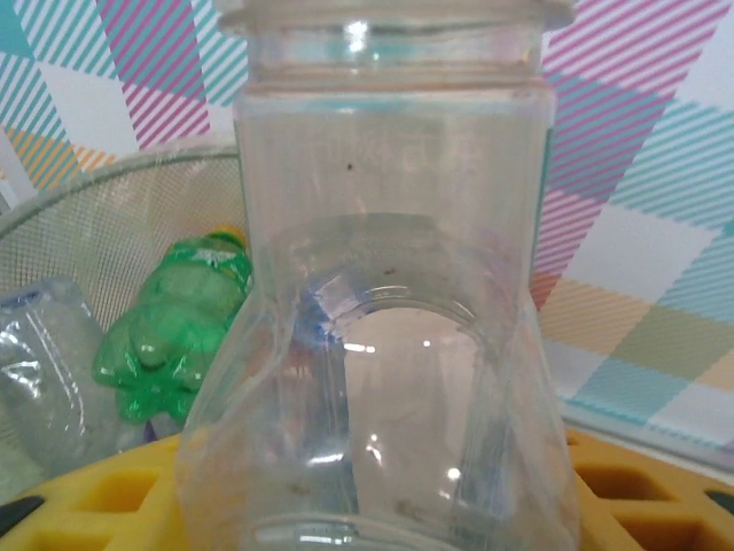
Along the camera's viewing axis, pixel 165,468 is 2.8 in out.
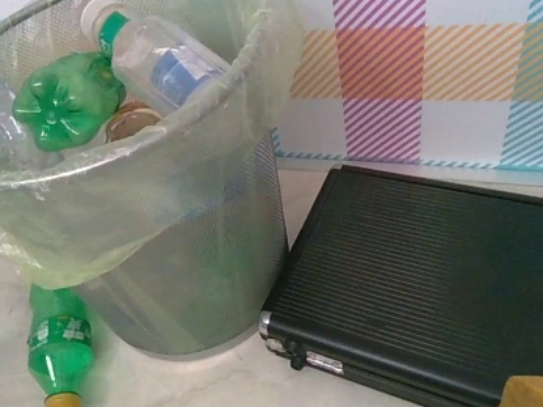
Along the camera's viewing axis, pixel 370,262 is 18.3 in out.
